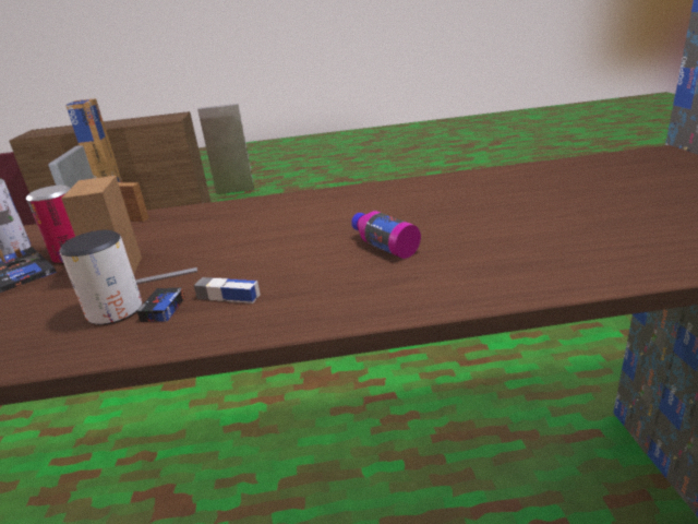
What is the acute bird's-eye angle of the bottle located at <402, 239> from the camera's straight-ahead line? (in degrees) 35
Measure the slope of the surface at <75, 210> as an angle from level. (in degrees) 90
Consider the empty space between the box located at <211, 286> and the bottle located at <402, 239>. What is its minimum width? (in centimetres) 19.3
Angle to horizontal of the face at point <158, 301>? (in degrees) 0
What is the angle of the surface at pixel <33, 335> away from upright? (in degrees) 90
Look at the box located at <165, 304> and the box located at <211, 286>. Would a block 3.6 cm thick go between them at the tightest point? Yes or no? no
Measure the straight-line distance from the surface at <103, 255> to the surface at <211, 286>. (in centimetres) 14.0
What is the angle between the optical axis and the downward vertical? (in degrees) 63
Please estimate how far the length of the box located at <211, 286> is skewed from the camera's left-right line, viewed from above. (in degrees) 16
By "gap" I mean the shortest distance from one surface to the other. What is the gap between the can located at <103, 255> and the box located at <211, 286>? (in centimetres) 7.7
